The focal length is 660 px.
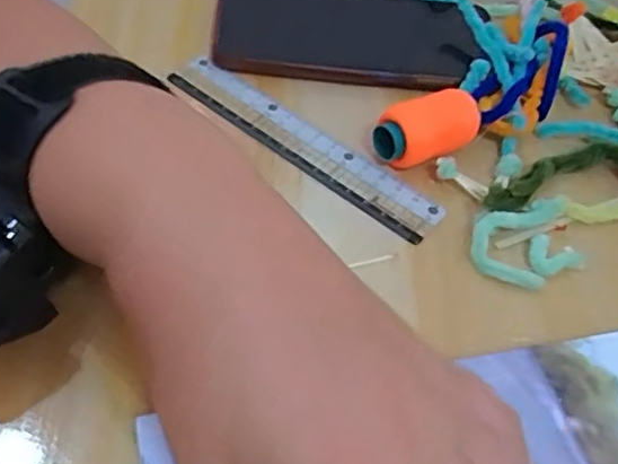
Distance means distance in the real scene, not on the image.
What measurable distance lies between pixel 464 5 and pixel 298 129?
5.21 inches

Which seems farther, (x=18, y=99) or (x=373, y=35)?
(x=373, y=35)

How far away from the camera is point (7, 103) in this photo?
0.698 ft

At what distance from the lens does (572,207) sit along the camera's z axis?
0.323 metres

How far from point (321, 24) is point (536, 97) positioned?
145 millimetres

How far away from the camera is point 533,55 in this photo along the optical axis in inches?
14.42

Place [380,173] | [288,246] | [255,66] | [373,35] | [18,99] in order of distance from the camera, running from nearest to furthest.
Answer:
1. [288,246]
2. [18,99]
3. [380,173]
4. [255,66]
5. [373,35]

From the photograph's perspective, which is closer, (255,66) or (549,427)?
(549,427)

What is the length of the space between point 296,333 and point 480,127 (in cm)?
21.5

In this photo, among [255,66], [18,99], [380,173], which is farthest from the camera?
[255,66]

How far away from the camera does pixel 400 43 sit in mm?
418

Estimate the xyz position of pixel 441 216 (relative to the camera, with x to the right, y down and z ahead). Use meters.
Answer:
(0.062, -0.007, 0.314)

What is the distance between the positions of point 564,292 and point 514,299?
2.4cm

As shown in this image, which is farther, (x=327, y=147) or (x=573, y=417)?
(x=327, y=147)

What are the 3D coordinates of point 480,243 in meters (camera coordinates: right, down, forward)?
(0.076, 0.005, 0.297)

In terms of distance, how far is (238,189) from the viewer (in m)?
0.198

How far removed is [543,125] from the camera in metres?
0.361

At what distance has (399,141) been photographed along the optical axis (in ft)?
1.027

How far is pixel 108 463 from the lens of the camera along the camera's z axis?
0.222 meters

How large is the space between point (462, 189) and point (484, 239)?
3.6cm

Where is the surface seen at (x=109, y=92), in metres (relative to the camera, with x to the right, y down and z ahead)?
(-0.066, -0.046, 0.214)

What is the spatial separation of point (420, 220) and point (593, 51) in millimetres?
190

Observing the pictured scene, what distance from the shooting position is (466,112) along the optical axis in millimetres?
328
